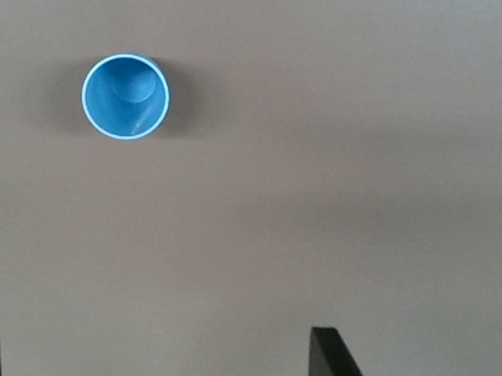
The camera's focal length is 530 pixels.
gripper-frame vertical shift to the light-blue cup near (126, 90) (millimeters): 72 up
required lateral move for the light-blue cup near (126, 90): left
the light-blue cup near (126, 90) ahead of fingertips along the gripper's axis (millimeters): 422
